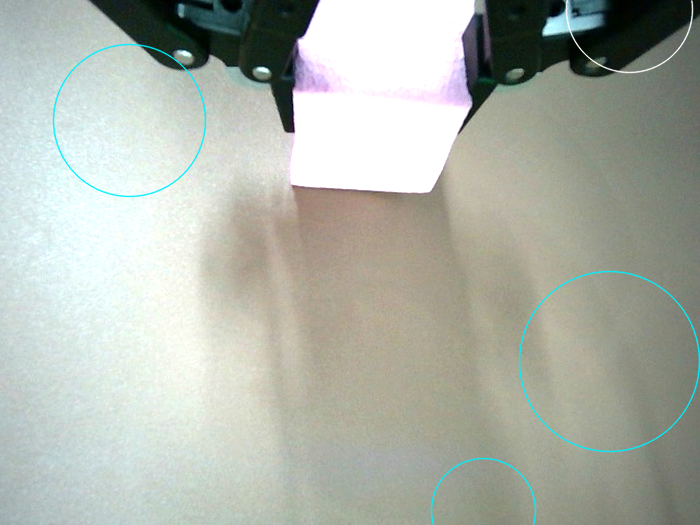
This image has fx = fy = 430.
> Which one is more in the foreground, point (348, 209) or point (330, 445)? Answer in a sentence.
Point (330, 445) is nearer.
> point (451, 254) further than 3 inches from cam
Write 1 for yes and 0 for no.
1
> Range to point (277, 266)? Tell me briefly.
Roughly 6.8 inches from the viewpoint.
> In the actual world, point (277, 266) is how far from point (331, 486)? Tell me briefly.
Best guess: 3.4 inches.
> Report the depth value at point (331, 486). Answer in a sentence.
Point (331, 486) sits about 6.2 inches away.
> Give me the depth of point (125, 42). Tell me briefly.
Roughly 6.9 inches from the viewpoint.
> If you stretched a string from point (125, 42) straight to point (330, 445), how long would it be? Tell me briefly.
Just about 7.2 inches.
